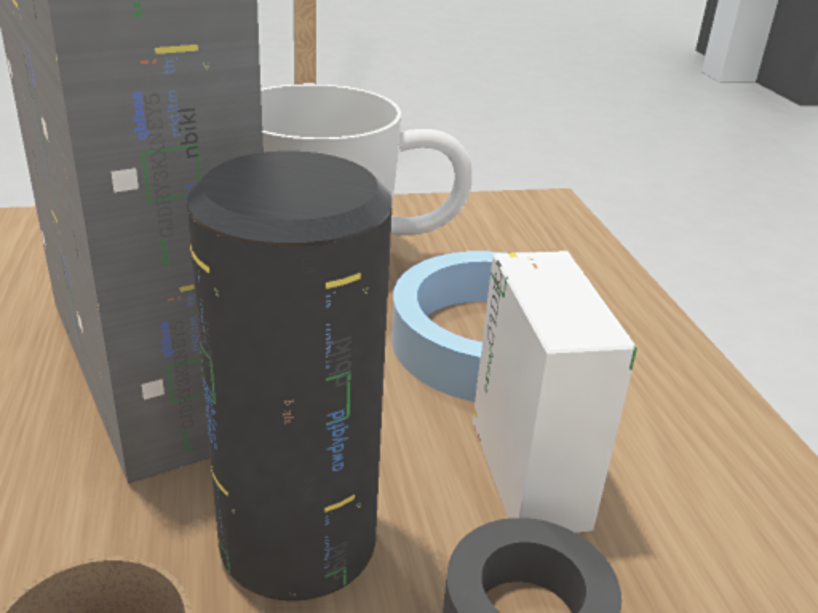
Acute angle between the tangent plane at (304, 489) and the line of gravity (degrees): 0°
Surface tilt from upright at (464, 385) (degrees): 0°
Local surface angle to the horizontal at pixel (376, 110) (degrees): 89°
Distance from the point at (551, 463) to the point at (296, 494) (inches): 3.5 in
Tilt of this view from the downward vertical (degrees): 59°
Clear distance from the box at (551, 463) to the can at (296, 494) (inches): 1.9 in
